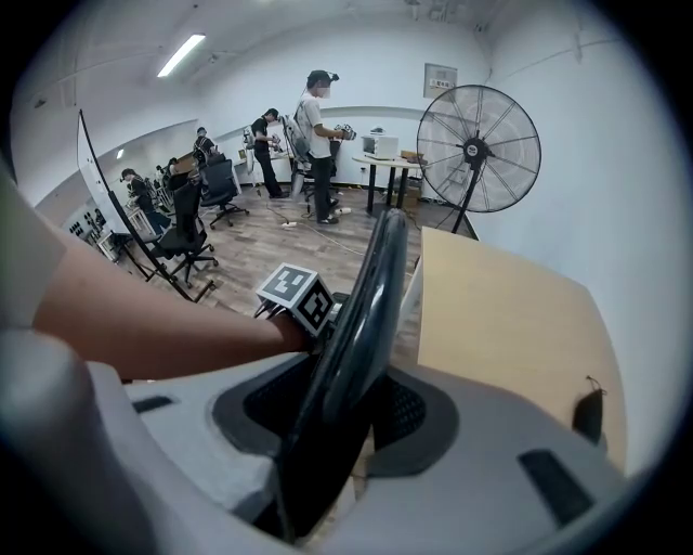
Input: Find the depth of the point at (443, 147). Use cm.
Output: 79.9 centimetres.
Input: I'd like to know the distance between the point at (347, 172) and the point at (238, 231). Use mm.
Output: 2319 millimetres.
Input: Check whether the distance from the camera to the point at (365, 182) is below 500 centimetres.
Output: Yes.
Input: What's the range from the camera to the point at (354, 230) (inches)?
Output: 78.8 inches.
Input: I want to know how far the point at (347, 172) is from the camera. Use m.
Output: 2.946 metres.
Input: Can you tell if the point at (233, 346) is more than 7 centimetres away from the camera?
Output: Yes.
